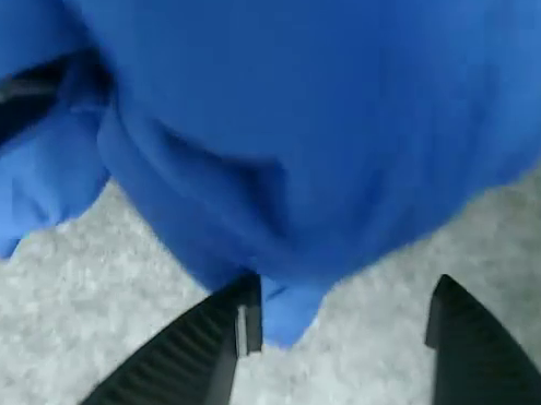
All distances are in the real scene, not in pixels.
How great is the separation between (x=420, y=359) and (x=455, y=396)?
0.077 meters

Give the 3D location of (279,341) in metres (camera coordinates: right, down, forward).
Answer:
(0.003, 0.043, 0.153)

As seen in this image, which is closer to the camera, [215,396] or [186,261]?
[215,396]

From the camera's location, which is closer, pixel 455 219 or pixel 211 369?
pixel 211 369

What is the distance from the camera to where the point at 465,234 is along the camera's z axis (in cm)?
14.1

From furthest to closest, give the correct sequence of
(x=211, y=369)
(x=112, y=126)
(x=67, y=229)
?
(x=67, y=229)
(x=112, y=126)
(x=211, y=369)

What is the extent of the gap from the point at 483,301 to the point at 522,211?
3.1 centimetres

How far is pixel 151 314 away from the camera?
155 mm

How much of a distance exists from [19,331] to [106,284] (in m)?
0.034

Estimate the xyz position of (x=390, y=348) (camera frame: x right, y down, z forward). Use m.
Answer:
(0.038, 0.047, 0.156)

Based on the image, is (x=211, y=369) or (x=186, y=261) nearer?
(x=211, y=369)

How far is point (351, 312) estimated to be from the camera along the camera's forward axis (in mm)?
152

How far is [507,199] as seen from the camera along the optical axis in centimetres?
13.7

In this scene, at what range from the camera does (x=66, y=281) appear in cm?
15.1

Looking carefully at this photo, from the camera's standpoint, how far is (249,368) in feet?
0.527

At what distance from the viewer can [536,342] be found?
15.3 centimetres

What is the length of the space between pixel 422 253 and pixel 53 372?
12.4cm

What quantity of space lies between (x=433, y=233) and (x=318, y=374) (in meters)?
0.060

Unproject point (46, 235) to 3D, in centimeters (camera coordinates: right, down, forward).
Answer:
(-6.5, 1.0, 14.6)

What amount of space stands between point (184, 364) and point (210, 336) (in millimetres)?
10

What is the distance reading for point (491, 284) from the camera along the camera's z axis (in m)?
0.147

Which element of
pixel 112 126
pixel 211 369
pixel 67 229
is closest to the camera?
pixel 211 369

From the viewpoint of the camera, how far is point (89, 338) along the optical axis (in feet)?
0.520
